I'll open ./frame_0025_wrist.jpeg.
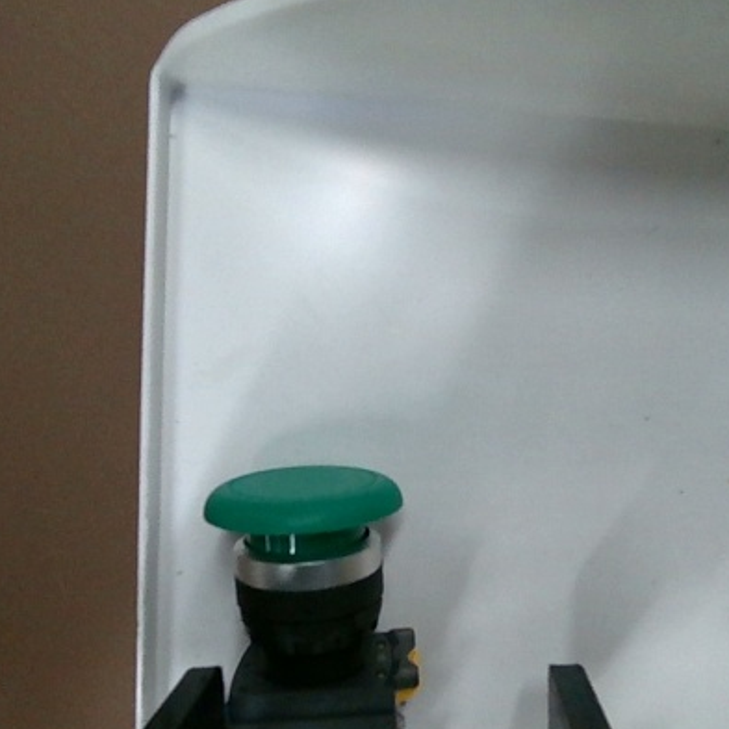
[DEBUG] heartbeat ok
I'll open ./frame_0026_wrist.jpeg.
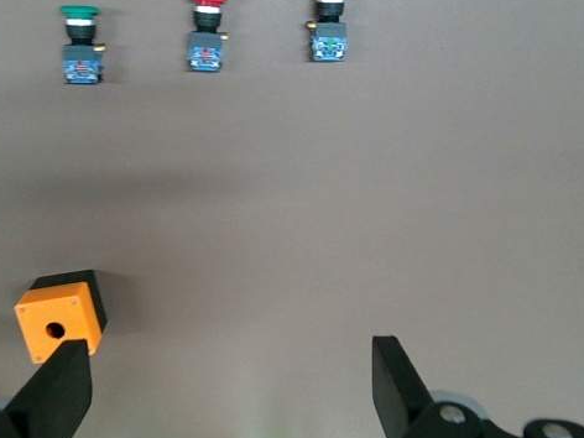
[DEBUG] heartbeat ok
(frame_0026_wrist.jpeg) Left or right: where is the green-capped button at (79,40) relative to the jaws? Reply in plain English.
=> It's left for the green-capped button at (79,40).
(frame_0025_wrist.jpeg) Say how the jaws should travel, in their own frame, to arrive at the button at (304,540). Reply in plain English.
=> 1.4 centimeters to the left, 4.1 centimeters up and 2.2 centimeters back in the hand's frame.
